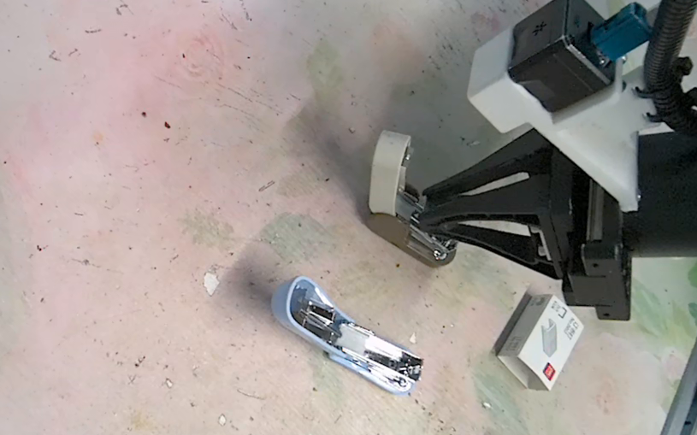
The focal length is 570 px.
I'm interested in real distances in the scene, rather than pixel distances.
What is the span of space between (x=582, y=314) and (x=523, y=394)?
81 mm

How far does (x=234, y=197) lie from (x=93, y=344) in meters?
0.12

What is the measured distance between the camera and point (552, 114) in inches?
10.93

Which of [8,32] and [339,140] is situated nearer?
[8,32]

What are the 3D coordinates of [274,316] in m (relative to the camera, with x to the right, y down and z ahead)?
(-0.047, 0.057, 0.346)

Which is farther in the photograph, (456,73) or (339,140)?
(456,73)

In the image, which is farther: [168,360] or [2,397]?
[168,360]

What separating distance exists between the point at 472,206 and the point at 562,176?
1.78 inches

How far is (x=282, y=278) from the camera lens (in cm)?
35.6

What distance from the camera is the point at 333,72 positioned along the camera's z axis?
420 millimetres

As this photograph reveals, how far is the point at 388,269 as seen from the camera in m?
0.40

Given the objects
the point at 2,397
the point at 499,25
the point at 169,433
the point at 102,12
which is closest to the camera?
the point at 2,397

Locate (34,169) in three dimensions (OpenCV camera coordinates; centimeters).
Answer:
(-17.9, -2.5, 29.8)

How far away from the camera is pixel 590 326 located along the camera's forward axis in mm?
466

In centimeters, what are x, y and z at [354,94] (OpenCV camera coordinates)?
(0.0, -7.9, 42.3)

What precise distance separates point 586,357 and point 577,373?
14 mm

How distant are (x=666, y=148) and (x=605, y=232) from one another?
43 mm

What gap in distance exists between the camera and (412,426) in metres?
0.37

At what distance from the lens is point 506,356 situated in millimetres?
414

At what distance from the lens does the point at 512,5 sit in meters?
0.53

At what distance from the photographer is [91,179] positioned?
0.31 meters

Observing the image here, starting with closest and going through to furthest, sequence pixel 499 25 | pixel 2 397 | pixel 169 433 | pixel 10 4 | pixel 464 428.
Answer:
pixel 2 397 → pixel 169 433 → pixel 10 4 → pixel 464 428 → pixel 499 25

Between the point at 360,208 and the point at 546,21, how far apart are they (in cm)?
16.8
